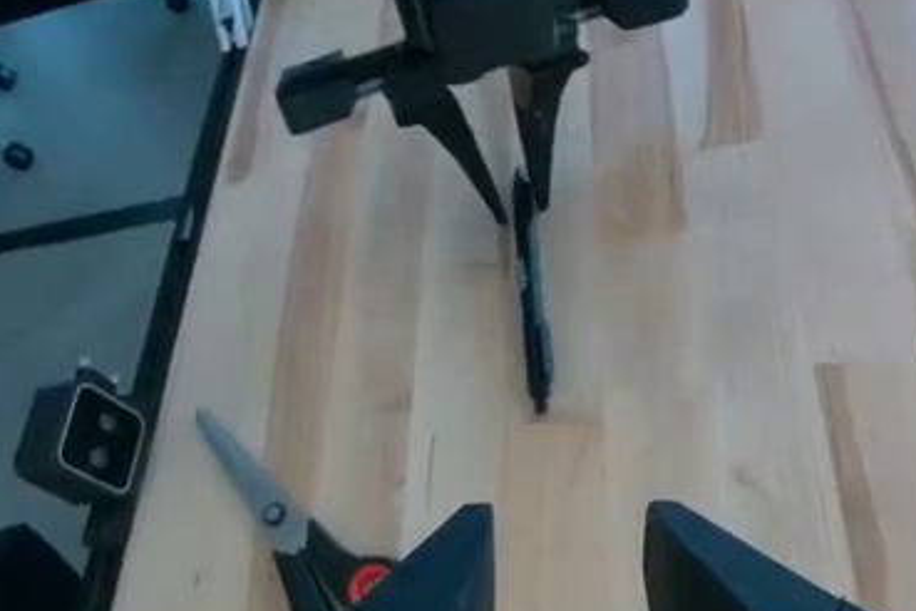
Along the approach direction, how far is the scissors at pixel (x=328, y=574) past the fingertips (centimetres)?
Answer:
19.6 cm
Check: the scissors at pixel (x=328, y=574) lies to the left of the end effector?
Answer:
yes
